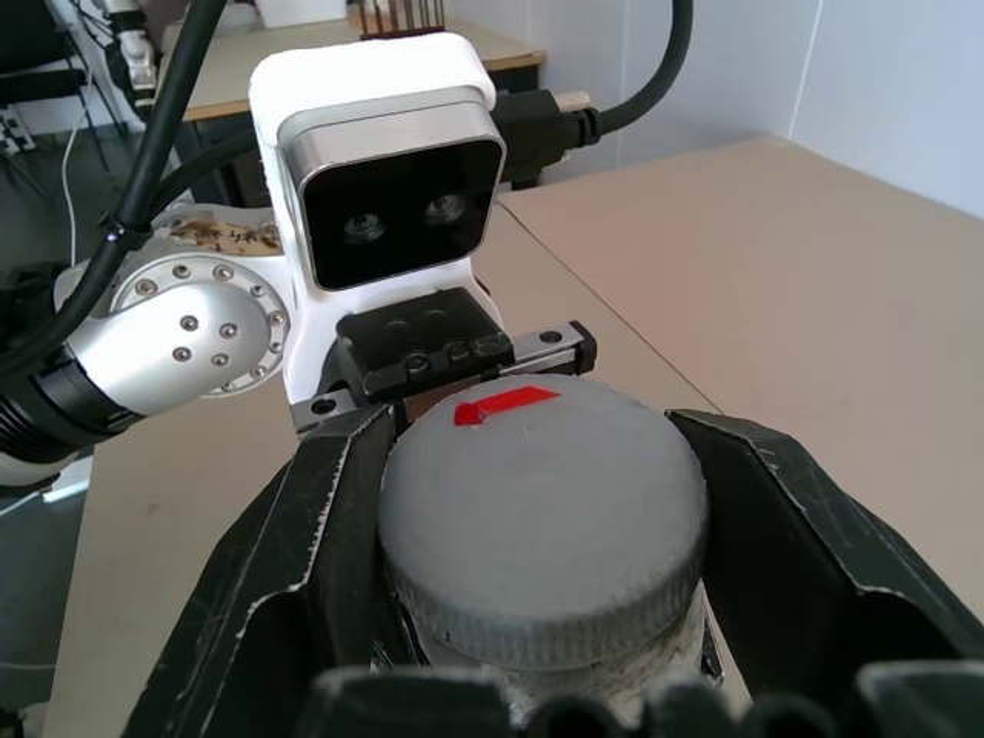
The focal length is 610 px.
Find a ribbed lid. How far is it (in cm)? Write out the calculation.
Pixel: (541, 515)
Endpoints: (380, 521), (704, 521)
Size in the image = 704 - 380 = 324 px
True size ≈ 4.3 cm
Depth = focal length × true size / size in the image = 610 × 4.3 / 324 = 8.1 cm
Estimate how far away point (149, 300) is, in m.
0.196
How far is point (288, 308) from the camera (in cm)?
21.5
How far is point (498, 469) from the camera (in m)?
0.087
